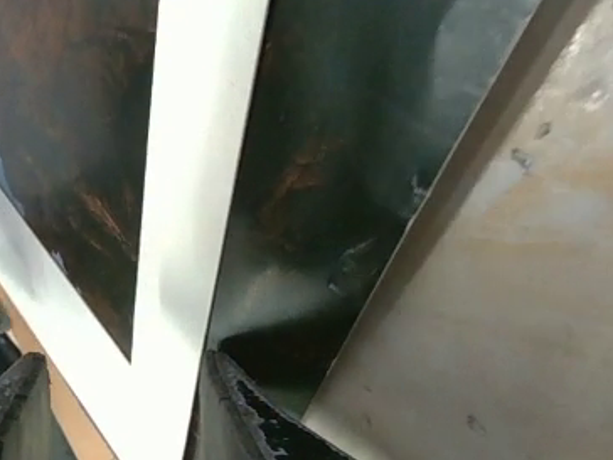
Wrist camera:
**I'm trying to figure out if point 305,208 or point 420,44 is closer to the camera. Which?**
point 420,44

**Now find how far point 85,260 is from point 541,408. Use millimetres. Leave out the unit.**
125

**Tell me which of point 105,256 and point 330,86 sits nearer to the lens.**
point 330,86

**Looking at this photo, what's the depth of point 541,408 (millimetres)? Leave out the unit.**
96

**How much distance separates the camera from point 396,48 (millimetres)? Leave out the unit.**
89

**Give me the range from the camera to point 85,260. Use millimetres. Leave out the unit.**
186

